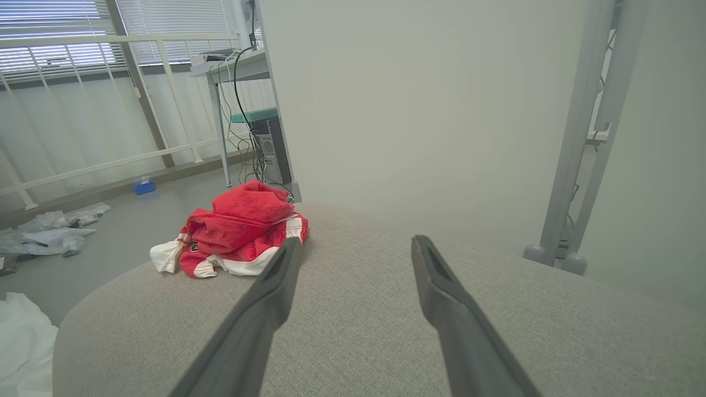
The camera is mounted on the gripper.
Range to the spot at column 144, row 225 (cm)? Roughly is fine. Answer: About 143 cm
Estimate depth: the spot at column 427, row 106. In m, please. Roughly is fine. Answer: About 0.63 m
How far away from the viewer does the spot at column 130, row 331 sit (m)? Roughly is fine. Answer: About 0.31 m
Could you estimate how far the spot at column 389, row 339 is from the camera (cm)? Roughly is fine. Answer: About 25 cm
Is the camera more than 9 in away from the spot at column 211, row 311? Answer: Yes
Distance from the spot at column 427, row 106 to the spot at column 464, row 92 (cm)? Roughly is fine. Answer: About 9 cm
